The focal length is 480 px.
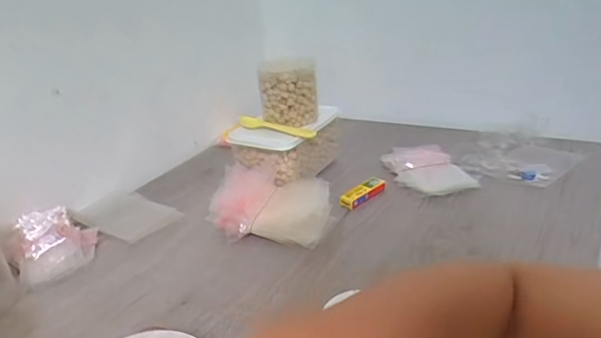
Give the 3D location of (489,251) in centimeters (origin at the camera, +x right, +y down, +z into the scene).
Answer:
(25.7, 11.4, 68.0)

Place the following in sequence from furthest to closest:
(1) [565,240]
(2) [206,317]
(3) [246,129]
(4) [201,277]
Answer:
1. (3) [246,129]
2. (1) [565,240]
3. (4) [201,277]
4. (2) [206,317]

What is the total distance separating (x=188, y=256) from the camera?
0.653 metres

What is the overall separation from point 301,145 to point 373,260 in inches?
9.33

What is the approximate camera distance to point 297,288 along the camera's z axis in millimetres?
568

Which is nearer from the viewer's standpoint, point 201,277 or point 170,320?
point 170,320

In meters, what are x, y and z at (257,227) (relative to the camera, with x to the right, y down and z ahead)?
(-0.061, 0.082, 0.678)

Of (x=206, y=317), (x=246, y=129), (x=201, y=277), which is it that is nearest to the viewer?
(x=206, y=317)

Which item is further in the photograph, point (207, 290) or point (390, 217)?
point (390, 217)

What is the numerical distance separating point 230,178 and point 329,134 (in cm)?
23.1

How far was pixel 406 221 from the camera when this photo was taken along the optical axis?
2.346 feet

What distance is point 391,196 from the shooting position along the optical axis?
0.768 metres

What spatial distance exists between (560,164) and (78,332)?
781mm

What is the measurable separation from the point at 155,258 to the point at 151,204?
0.521ft

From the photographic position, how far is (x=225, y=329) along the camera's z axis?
518 millimetres

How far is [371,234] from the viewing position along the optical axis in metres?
0.692

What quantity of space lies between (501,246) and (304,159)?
0.324 meters

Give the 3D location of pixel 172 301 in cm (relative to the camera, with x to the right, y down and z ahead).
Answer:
(-15.5, 16.1, 56.9)

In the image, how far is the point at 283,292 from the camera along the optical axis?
56.2 cm

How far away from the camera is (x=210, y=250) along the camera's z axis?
0.655m

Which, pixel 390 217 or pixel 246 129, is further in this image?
pixel 246 129

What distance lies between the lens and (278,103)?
31.54 inches

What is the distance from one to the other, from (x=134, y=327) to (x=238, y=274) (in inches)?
5.48
